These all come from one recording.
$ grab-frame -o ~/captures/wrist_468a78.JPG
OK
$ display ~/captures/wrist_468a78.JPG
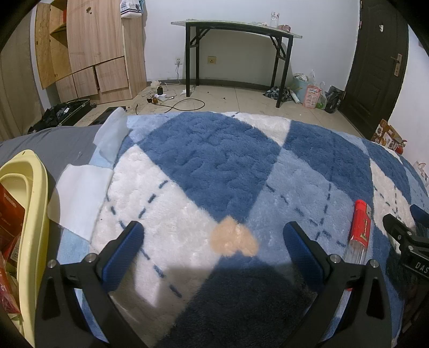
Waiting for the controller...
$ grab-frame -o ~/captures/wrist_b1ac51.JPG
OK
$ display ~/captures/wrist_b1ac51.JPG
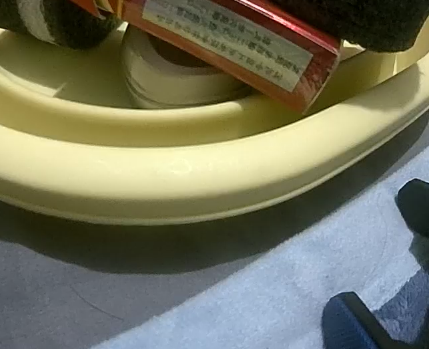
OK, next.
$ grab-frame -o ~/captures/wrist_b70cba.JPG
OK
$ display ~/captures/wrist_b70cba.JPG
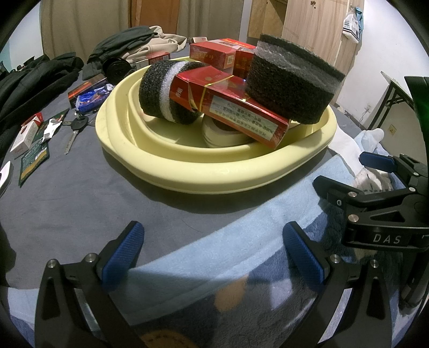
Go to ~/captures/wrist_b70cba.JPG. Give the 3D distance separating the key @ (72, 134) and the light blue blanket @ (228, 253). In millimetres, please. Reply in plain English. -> The key @ (72, 134) and the light blue blanket @ (228, 253) are 231 mm apart.
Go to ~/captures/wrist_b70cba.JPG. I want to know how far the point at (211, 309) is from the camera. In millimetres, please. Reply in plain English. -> Relative to the camera, the point at (211, 309) sits at a depth of 76 mm.
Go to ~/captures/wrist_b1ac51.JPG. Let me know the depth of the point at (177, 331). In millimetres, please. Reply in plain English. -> Relative to the camera, the point at (177, 331) sits at a depth of 107 mm.
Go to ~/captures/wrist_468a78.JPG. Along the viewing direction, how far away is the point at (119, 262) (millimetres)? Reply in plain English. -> From the lens, the point at (119, 262) is about 70 mm away.
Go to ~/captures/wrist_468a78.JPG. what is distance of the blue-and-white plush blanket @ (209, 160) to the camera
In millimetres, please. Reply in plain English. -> The blue-and-white plush blanket @ (209, 160) is at a depth of 143 mm.
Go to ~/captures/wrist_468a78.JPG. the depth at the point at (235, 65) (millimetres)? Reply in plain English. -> The point at (235, 65) appears at a camera distance of 1409 mm.
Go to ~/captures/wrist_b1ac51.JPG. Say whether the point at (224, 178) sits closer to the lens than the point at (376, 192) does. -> yes
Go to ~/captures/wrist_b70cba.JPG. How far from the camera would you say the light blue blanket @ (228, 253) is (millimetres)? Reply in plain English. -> Measured from the camera, the light blue blanket @ (228, 253) is 100 mm away.
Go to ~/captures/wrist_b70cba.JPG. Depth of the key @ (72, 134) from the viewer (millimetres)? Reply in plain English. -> The key @ (72, 134) appears at a camera distance of 157 mm.
